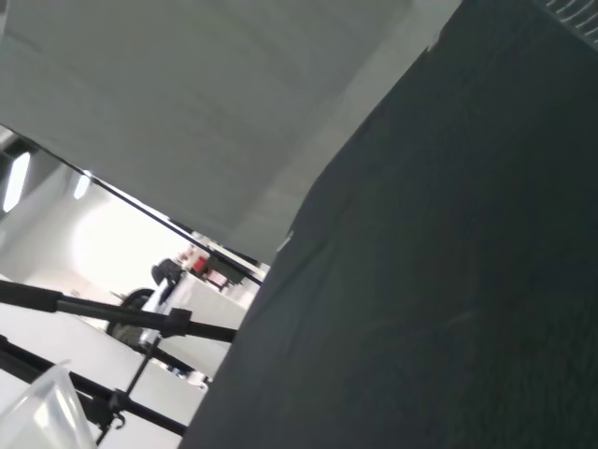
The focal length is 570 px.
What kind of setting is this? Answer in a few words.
Bright indoor room with white walls
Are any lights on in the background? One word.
Yes
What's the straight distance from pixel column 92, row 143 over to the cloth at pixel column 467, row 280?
Roughly 2.049 metres
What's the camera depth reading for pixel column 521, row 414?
Roughly 0.182 metres
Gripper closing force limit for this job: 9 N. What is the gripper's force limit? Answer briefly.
9 N
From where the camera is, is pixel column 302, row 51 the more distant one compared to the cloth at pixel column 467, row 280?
Yep
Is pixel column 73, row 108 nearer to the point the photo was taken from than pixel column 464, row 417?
Nope
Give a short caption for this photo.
Tilted view of dark fabric and black poles
